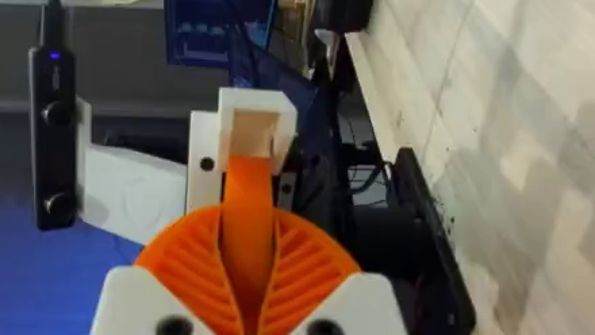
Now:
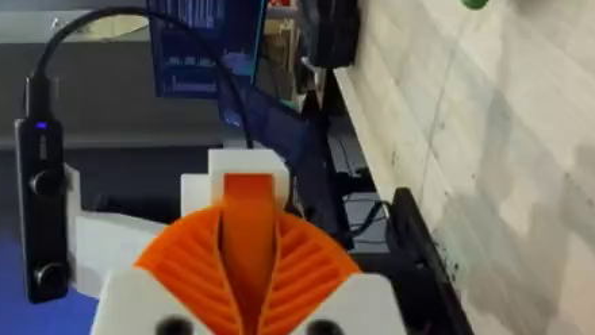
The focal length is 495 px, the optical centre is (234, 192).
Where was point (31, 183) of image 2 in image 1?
[43, 112]
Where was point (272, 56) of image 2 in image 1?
[285, 29]
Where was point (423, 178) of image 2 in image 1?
[427, 138]
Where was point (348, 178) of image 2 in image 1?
[354, 150]
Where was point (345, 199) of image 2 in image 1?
[350, 168]
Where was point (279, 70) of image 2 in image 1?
[291, 44]
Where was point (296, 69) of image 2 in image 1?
[309, 43]
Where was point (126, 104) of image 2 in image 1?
[136, 72]
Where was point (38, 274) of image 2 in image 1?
[47, 203]
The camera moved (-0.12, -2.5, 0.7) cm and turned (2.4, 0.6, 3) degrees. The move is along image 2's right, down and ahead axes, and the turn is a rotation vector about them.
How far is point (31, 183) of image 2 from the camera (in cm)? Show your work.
In image 1: (43, 112)
Lens distortion: small
Without the rotation = (43, 112) rotated by (-2.4, -0.6, -3) degrees = (35, 143)
Shift in y = 143 − 183 = -40 px
Pixels from centre = 143 − 192 = -49 px
Depth = (focal length × move down − pixels from centre × move ahead) / shift = (495 × (-2.5) − (-49) × 0.7) / (-40) = (-1237.5 − (-34.3)) / (-40) = -1203.2 / (-40) = 30.1 cm
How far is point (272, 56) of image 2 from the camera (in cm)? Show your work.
In image 1: (285, 29)
Lens distortion: small
Without the rotation = (285, 29) rotated by (-2.4, -0.6, -3) degrees = (271, 50)
Shift in y = 50 − 56 = -6 px, too small to triangulate
Estimated depth ≈ 153.5 cm
